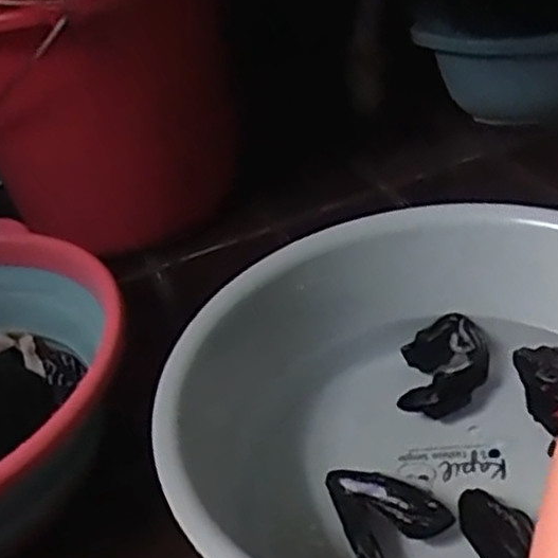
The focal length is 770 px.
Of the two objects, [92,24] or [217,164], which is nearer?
[92,24]

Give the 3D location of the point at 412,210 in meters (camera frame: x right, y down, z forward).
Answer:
(0.112, -0.058, 0.653)

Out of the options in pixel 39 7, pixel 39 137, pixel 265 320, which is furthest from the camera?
pixel 39 137

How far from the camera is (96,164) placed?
3.580 feet

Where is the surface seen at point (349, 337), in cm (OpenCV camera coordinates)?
(6.1, 5.0, 67.1)

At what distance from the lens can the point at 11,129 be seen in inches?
35.05

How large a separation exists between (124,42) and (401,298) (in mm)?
421

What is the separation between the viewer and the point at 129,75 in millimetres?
925

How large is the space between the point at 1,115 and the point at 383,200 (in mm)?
465

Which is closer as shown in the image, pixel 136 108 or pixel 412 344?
pixel 412 344

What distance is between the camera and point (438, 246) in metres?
0.657

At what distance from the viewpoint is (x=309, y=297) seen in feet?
2.123

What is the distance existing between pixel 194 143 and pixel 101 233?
224 mm

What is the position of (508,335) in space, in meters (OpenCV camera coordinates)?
(0.194, 0.048, 0.656)

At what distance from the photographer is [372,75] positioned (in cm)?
111.0

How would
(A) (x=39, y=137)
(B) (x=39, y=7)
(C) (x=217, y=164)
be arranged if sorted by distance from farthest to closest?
1. (C) (x=217, y=164)
2. (A) (x=39, y=137)
3. (B) (x=39, y=7)

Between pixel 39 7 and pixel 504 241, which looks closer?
pixel 504 241

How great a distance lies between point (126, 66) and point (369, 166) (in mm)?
434

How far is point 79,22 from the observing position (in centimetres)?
74.5

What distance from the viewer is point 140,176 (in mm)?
1190

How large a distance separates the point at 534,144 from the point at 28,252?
2.156 feet

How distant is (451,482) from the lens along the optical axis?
583 mm

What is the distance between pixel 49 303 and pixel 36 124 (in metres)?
0.261
